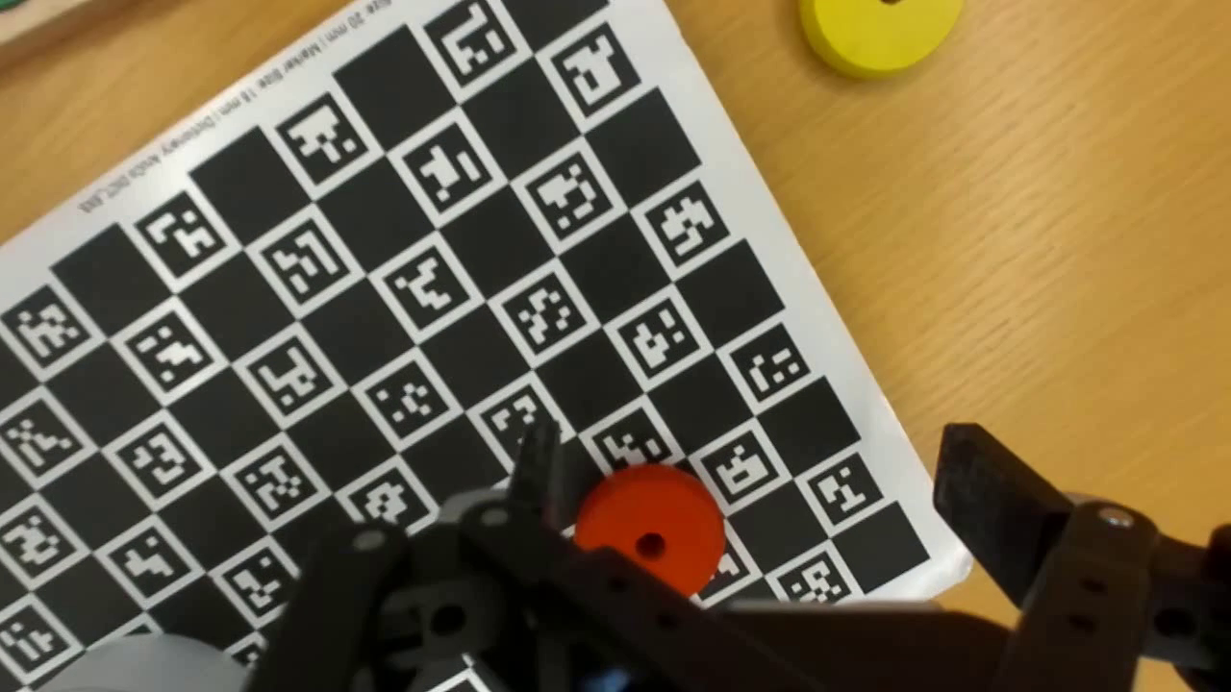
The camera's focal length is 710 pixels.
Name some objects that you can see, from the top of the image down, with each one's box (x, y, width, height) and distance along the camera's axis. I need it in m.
- black white checkerboard sheet: [0, 0, 940, 689]; 0.163 m
- red round disc: [574, 464, 151, 132]; 0.171 m

